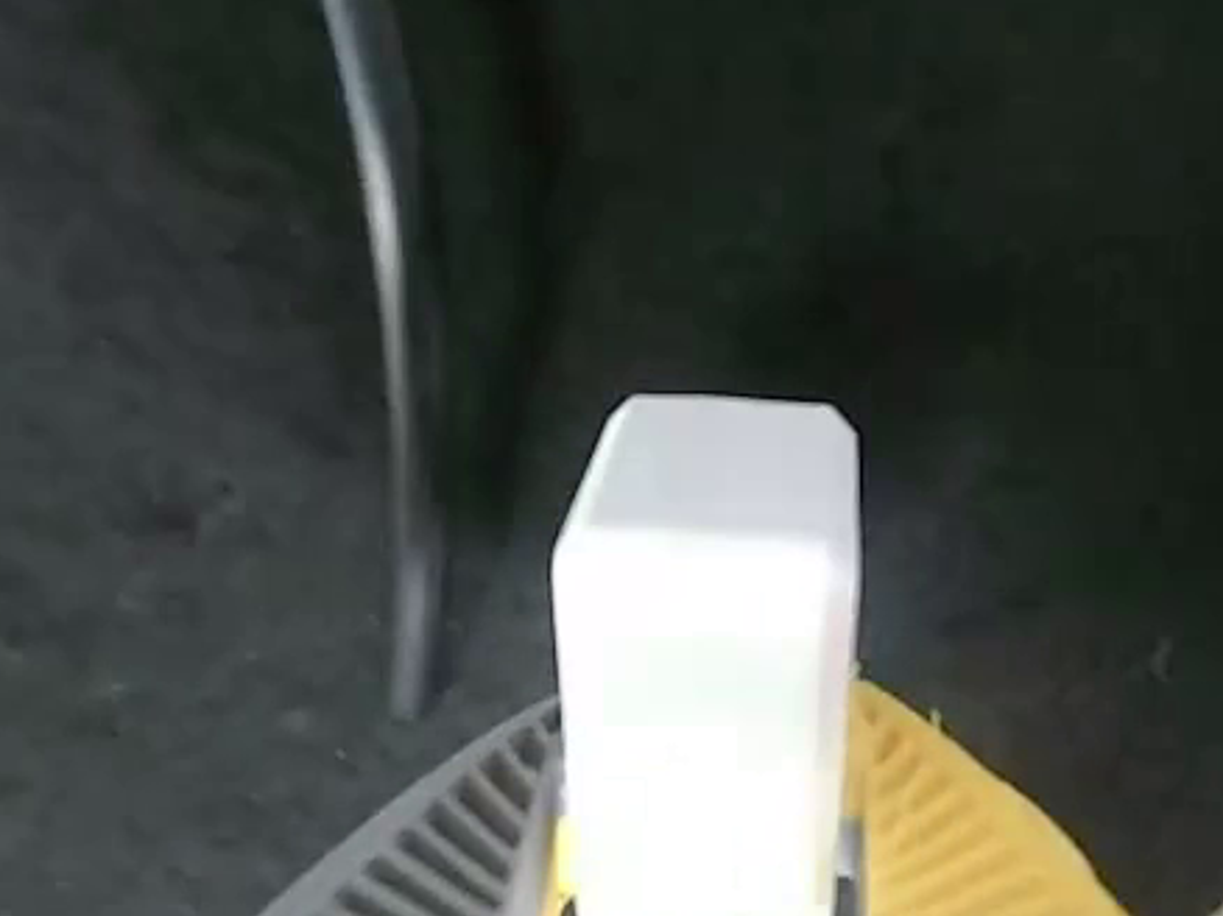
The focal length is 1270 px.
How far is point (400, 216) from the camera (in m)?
0.113
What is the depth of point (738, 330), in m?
0.125
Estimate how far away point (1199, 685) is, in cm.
15.2
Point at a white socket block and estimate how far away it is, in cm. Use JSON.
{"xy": [710, 548], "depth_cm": 9.0}
